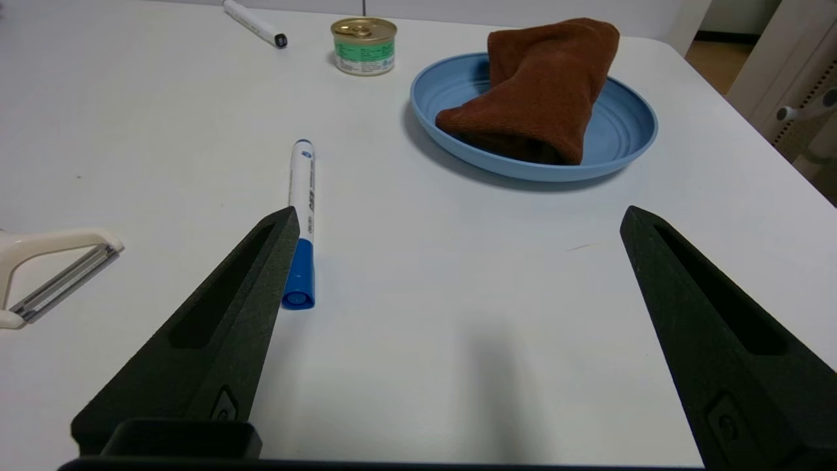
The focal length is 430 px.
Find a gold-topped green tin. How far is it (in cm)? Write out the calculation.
Position in the image: (363, 45)
Edges: (334, 45), (394, 45)
Apparent size = 394 − 334 = 60 px
True size ≈ 6.0 cm
Depth = focal length × true size / apparent size = 430 × 6.0 / 60 = 43.0 cm
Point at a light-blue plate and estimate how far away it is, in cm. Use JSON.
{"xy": [628, 123], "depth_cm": 36.3}
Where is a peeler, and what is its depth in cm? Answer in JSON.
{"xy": [52, 267], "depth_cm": 23.3}
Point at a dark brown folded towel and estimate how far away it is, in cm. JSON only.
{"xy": [536, 89], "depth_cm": 32.0}
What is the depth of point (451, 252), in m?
0.261
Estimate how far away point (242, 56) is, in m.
0.451
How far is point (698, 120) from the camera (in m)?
0.405
